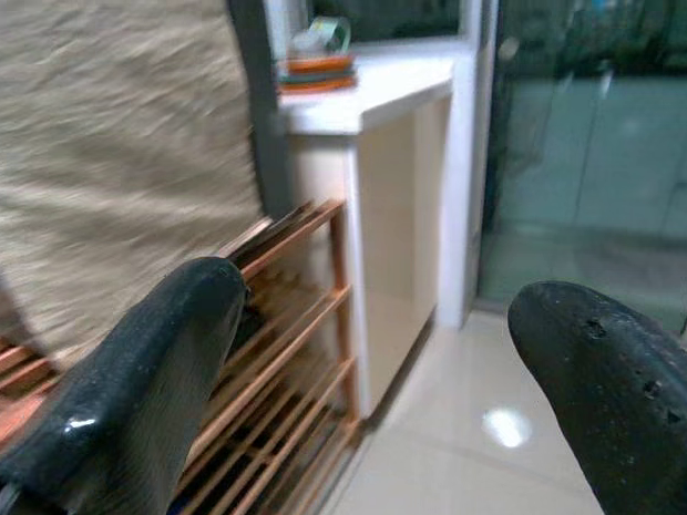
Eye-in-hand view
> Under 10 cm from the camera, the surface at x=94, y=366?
Yes.
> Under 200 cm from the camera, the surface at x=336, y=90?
Yes.
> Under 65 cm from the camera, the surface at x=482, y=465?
No.
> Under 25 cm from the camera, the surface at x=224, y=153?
No.
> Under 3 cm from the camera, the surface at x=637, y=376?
No.
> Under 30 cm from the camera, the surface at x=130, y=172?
No.
